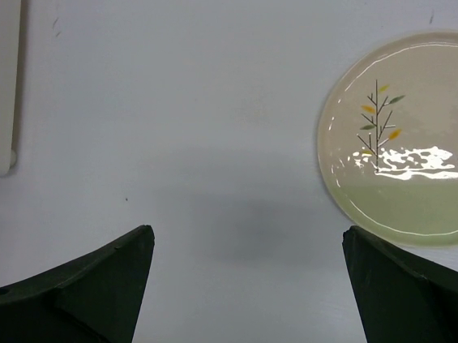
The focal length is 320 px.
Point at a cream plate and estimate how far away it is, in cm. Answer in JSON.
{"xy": [412, 133], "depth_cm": 31.6}
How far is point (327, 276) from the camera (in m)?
0.347
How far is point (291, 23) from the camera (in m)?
0.351
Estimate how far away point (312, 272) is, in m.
0.352
